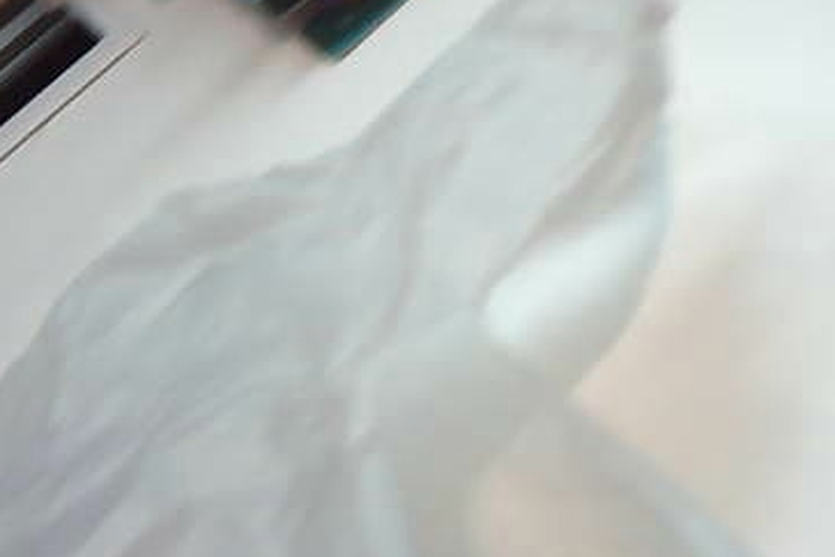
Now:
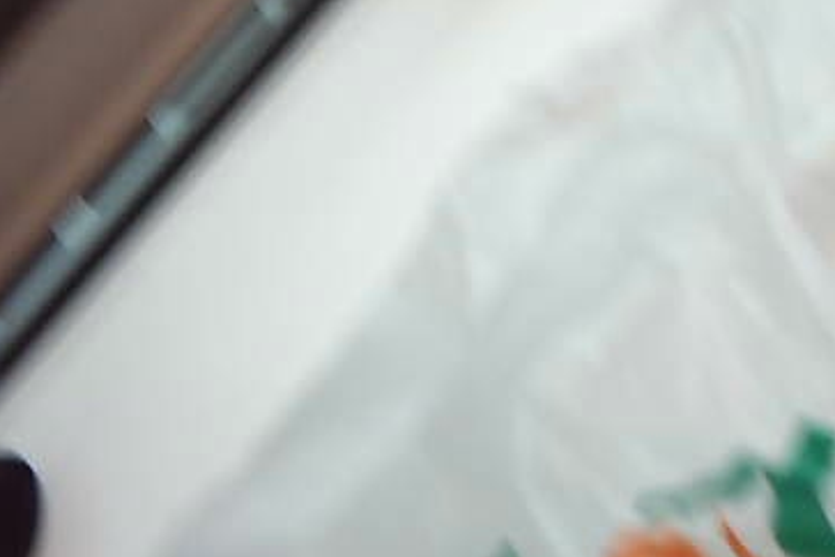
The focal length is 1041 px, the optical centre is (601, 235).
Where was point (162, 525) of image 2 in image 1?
out of view
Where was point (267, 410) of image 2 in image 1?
out of view
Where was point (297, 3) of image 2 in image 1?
out of view
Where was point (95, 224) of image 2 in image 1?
out of view
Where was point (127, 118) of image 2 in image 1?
out of view
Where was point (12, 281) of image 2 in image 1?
out of view
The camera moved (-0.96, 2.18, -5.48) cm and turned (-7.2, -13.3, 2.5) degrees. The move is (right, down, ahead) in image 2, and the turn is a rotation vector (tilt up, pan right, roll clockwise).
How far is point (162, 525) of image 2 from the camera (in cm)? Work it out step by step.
In image 1: out of view, so can't triangulate
Estimated depth ≈ 42.8 cm
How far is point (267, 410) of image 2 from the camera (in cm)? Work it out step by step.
In image 1: out of view, so can't triangulate
Estimated depth ≈ 42.4 cm
